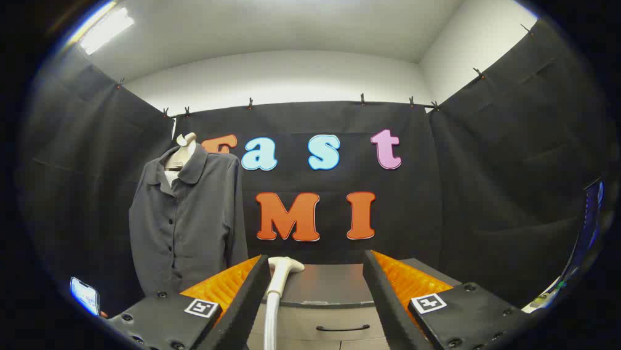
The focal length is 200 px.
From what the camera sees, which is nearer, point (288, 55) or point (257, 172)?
point (257, 172)

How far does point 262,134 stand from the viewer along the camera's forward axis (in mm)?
1336

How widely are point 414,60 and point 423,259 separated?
2.682 metres

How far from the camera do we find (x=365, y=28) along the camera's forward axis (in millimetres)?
1634

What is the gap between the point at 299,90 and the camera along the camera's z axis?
1967 mm

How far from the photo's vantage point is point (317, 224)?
1171mm

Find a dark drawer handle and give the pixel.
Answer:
(343, 328)

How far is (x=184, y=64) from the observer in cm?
219.9

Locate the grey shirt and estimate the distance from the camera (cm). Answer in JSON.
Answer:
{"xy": [186, 222], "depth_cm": 51.8}

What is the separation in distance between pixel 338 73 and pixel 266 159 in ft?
5.127

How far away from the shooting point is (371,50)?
79.85 inches

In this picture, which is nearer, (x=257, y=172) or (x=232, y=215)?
(x=232, y=215)

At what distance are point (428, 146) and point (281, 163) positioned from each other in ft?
3.360

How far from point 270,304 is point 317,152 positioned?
1.049 m

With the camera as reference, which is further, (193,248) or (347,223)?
(347,223)

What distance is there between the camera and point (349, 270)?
1.889 feet

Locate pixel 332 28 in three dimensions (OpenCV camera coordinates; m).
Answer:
(0.228, -1.929, 1.705)

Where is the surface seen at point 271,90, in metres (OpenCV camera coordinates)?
(-0.425, -1.047, 1.979)

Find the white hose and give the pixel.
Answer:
(271,339)

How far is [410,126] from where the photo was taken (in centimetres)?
128.8
